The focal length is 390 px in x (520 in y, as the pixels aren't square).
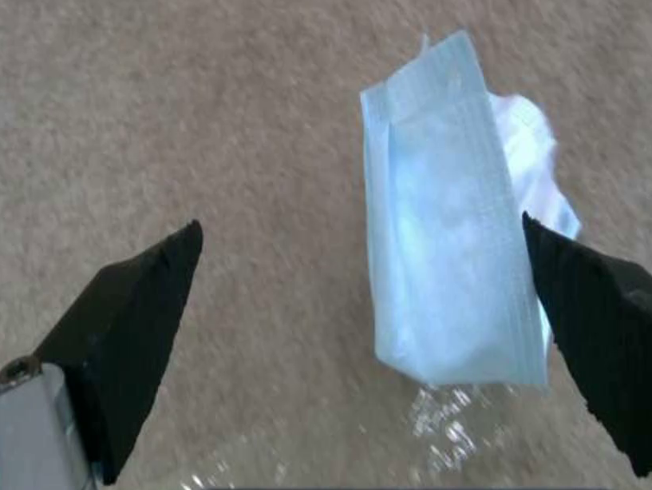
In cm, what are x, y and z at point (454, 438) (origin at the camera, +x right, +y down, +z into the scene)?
(5.1, 5.7, 15.5)

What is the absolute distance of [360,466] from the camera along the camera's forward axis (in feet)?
0.51

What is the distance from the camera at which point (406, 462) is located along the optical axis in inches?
6.10

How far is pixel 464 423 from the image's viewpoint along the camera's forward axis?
0.15 m

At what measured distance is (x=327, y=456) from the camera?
0.16 meters

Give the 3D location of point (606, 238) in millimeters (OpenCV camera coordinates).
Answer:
(115, -2, 159)

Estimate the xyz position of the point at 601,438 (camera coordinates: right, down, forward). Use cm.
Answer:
(10.7, 5.7, 15.2)

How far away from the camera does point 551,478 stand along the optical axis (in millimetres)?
152

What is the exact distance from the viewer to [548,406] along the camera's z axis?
154mm

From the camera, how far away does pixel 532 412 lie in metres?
0.15

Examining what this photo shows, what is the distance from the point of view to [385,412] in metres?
0.16

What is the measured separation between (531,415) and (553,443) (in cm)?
1.1

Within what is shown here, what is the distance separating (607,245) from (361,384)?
110 mm

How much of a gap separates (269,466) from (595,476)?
127mm

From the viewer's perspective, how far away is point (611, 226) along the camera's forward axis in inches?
6.25

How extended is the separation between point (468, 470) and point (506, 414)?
2.2 centimetres
